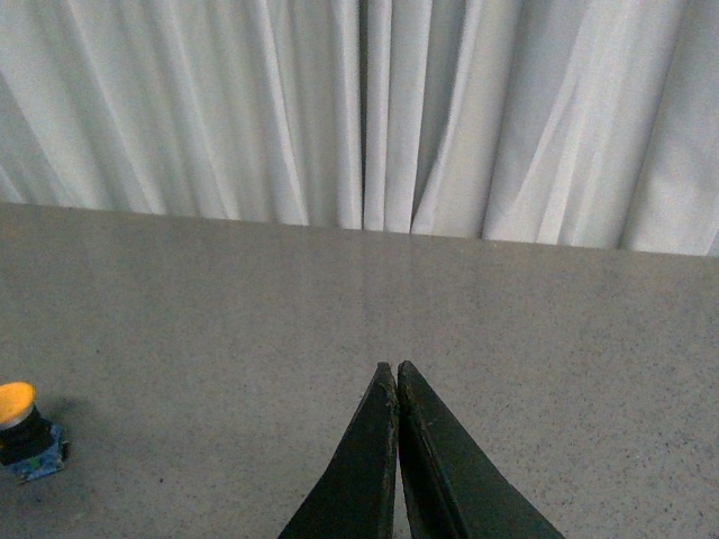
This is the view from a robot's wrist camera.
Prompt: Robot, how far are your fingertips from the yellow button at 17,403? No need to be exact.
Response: about 13 in

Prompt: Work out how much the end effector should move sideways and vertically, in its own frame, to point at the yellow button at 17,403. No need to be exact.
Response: 10 in to the left / 7 in down

